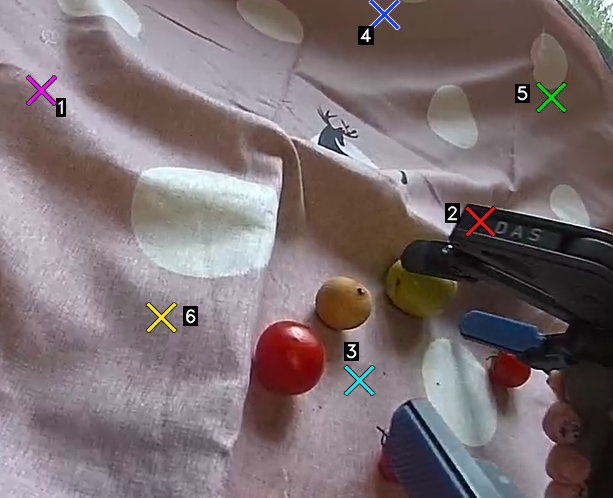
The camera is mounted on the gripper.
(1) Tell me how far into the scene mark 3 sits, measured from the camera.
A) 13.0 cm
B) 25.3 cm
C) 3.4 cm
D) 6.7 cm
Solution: B
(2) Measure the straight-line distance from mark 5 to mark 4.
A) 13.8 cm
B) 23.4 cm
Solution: B
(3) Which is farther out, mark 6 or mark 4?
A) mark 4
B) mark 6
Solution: A
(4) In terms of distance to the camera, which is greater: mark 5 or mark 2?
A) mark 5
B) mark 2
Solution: A
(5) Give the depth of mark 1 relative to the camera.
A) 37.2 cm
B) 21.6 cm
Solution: B
